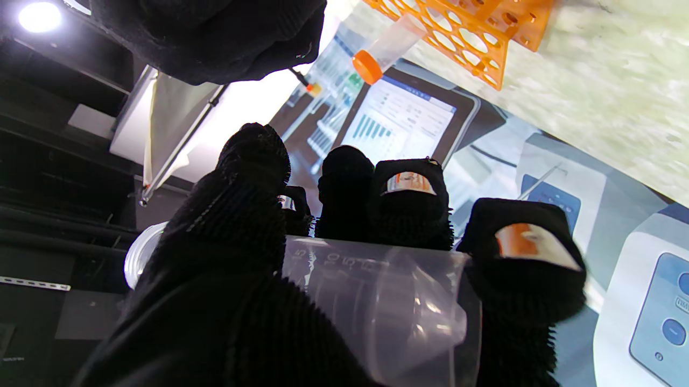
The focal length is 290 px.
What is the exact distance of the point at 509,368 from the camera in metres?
0.070

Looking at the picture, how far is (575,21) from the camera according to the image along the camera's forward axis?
218 mm

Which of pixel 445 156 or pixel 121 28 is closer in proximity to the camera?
pixel 121 28

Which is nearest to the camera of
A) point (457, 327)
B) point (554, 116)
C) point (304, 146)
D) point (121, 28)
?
point (457, 327)

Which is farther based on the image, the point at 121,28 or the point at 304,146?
the point at 304,146

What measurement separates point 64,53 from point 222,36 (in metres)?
4.434

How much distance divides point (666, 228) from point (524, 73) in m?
0.348

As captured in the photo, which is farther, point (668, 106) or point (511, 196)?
point (511, 196)

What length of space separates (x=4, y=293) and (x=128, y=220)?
3.781ft

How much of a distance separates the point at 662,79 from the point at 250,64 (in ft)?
0.886

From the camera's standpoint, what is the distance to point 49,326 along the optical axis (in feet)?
6.801

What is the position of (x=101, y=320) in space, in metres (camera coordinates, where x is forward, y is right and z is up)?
(2.335, -1.928, -1.024)

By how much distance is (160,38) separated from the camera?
0.112m

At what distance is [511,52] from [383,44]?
0.154 m

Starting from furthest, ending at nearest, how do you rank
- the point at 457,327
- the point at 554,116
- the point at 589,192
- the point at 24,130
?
the point at 24,130 > the point at 589,192 > the point at 554,116 > the point at 457,327

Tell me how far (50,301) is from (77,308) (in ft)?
0.592

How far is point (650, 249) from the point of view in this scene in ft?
1.445

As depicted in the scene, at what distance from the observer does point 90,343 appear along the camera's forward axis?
2192mm

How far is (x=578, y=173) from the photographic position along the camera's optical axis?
0.527 meters

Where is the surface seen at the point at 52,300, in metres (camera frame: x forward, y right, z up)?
(2.170, -2.169, -0.808)

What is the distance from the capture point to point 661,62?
18.6cm

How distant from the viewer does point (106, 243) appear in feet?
8.942

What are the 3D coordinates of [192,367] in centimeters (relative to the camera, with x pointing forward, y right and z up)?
(4.7, -2.4, -2.8)
